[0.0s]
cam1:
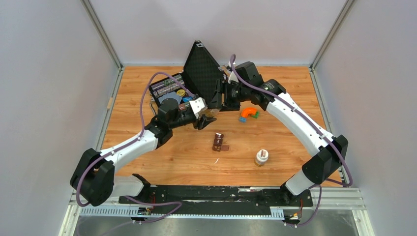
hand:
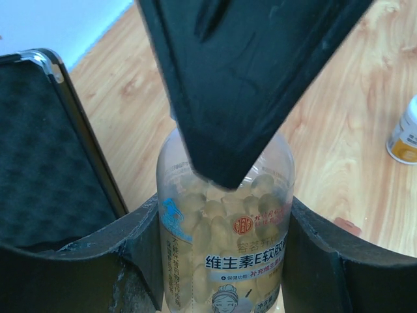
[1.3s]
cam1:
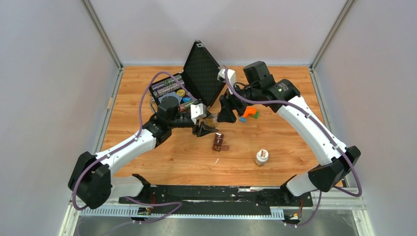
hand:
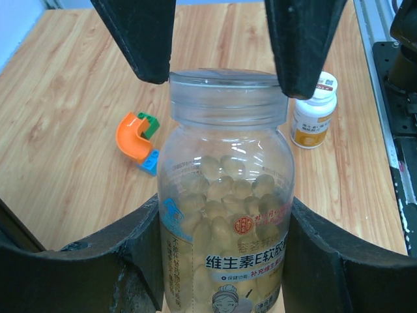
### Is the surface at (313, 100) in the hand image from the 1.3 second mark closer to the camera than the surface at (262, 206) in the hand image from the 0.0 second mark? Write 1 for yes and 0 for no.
0

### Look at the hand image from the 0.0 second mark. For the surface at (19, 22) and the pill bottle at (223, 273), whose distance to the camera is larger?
The surface at (19, 22).

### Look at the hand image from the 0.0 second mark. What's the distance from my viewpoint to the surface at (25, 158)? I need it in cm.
28.3 centimeters.

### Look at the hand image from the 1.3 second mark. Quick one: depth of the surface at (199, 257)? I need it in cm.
9.0 centimeters.

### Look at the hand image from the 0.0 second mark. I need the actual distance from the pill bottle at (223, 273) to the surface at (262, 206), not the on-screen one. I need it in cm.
2.7 centimeters.

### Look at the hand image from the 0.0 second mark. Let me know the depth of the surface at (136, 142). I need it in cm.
44.3 centimeters.

